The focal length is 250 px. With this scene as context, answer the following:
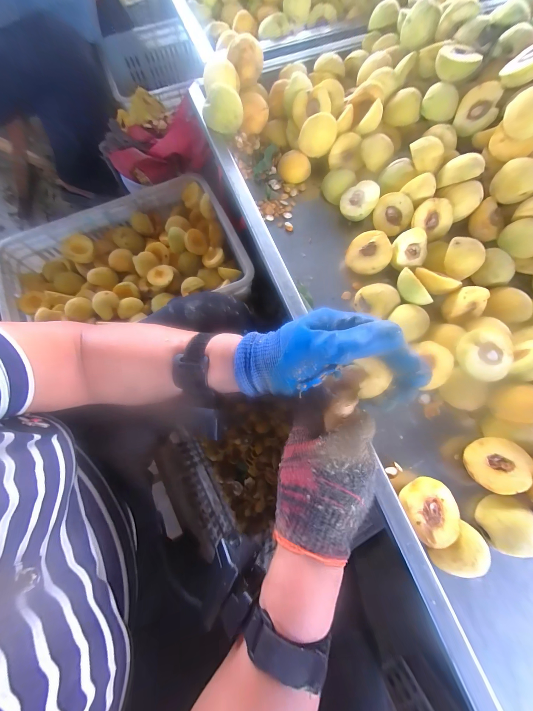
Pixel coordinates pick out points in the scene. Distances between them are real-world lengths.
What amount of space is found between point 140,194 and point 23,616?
74.8 cm

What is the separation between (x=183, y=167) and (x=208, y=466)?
78.0 cm

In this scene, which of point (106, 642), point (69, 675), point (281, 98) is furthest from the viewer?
point (281, 98)

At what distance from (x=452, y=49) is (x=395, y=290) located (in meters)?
0.395

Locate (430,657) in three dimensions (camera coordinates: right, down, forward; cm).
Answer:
(34.4, 63.4, 52.8)

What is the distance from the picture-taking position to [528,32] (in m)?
0.360

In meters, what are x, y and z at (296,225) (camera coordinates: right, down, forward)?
(0.051, -0.220, 0.426)

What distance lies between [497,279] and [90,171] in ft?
3.714

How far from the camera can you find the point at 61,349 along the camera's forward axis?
23.3 cm

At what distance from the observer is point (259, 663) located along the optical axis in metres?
0.167

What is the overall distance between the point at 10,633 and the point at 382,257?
1.636 ft

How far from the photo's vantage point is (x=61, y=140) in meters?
0.736

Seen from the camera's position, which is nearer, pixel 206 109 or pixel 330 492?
pixel 330 492

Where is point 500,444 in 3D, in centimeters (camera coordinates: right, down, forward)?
(27.9, 10.7, 30.0)

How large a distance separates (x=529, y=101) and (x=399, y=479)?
0.536 metres

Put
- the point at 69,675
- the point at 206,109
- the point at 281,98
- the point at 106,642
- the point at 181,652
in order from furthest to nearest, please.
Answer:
1. the point at 281,98
2. the point at 206,109
3. the point at 181,652
4. the point at 106,642
5. the point at 69,675

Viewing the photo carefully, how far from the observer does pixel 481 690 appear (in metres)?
0.217

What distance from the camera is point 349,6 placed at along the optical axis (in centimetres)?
53.1

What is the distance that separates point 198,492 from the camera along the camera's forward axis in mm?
498

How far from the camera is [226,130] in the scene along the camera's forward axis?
0.424m

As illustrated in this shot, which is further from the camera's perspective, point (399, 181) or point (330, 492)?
point (399, 181)

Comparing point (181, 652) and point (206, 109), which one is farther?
point (206, 109)

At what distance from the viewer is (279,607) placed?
0.578ft
